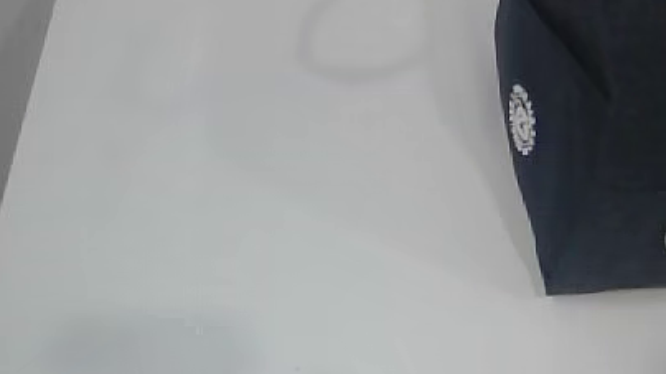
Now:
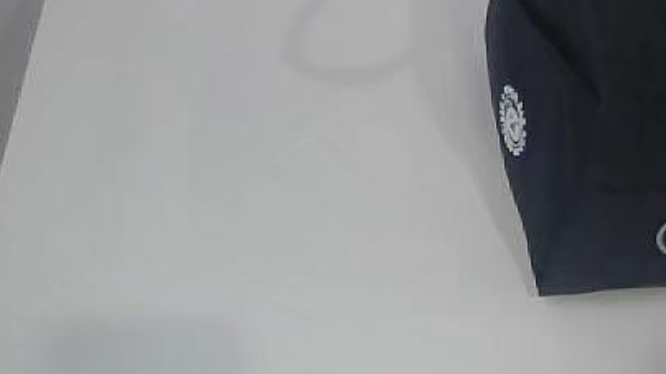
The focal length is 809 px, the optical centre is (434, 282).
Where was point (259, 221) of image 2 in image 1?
[267, 218]
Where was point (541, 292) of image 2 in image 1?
[548, 291]
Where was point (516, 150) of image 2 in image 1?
[525, 150]
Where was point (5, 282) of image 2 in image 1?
[15, 276]
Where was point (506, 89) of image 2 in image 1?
[516, 89]
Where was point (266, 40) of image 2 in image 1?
[276, 38]
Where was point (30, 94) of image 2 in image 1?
[41, 90]
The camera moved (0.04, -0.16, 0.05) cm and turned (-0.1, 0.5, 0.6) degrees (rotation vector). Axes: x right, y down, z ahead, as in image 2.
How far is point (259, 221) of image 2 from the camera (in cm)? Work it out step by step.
Same point in image 1: (267, 218)
Lens distortion: small
With the camera's turn undone = (267, 218) rotated by (0.1, -0.5, -0.6) degrees = (259, 218)
Parallax in y = 218 − 221 = -3 px, too small to triangulate
Depth ≈ 46.0 cm
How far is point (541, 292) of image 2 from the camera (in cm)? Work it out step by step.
Same point in image 1: (548, 291)
Lens distortion: small
With the camera's turn undone = (548, 291) rotated by (0.1, -0.5, -0.6) degrees = (541, 288)
Parallax in y = 288 − 292 = -4 px, too small to triangulate
Depth ≈ 40.7 cm
